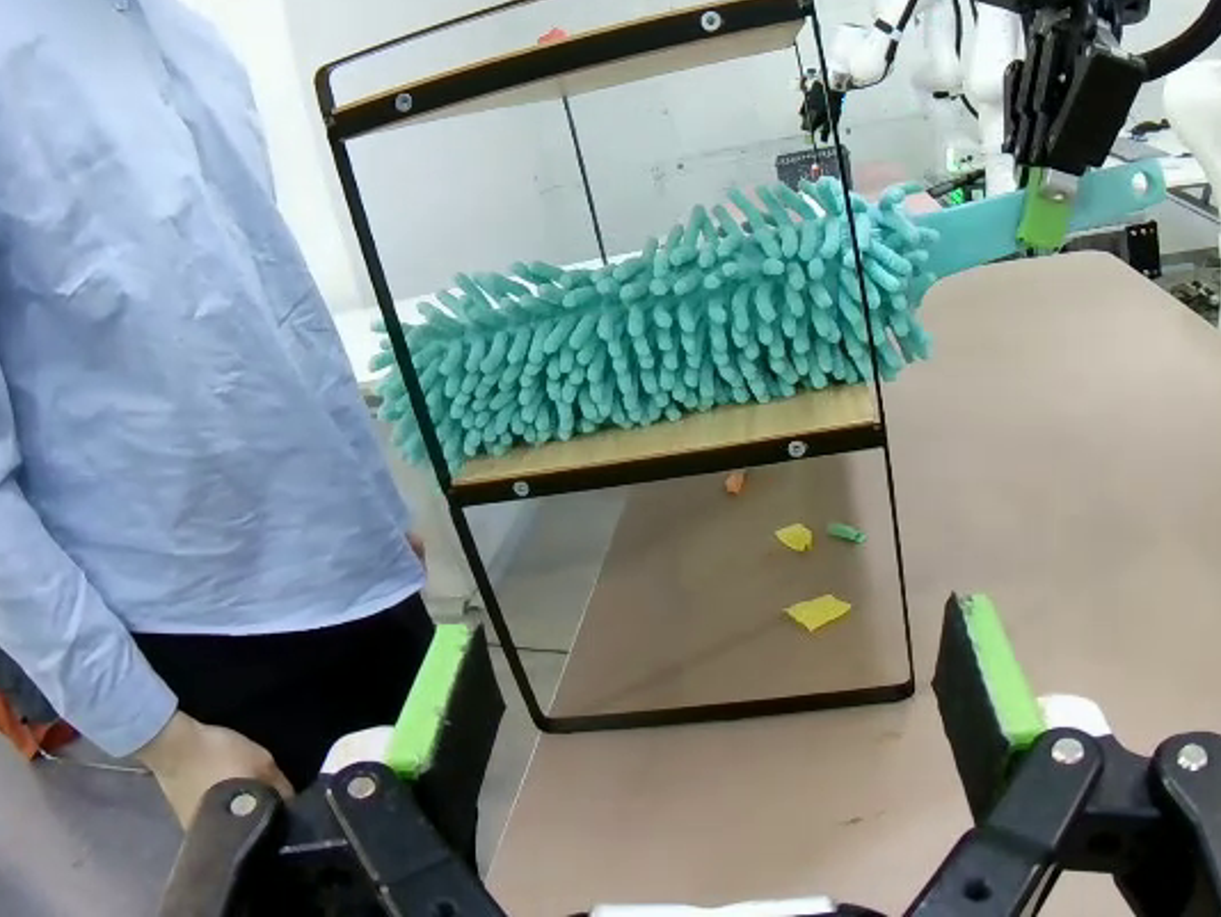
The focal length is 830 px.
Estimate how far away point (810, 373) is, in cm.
38.3
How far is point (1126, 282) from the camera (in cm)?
89.1
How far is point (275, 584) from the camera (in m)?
0.583
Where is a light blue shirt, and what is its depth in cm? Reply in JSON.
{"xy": [149, 453], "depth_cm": 50.1}
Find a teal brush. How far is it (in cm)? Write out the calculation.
Location: (737, 309)
Opposite edges: (417, 367), (1021, 241)
Apparent size = √((1021 - 417)² + (367 - 241)²) = 617 px
True size ≈ 30.7 cm
Depth = focal length × true size / apparent size = 830 × 30.7 / 617 = 41.3 cm
